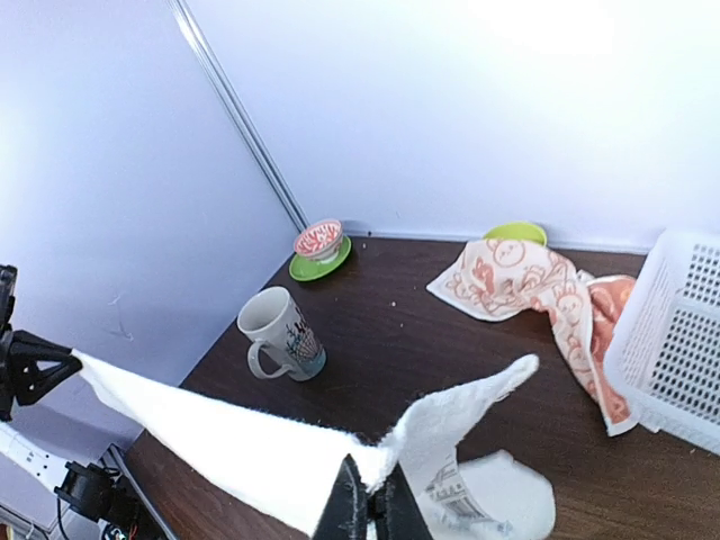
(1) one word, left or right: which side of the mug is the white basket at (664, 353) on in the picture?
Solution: Right
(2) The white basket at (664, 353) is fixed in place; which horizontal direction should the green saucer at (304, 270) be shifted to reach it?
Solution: Right
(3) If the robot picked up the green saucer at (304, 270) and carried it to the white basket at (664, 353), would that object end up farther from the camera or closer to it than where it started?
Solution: Closer
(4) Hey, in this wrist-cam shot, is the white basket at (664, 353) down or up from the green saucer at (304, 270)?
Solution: Down
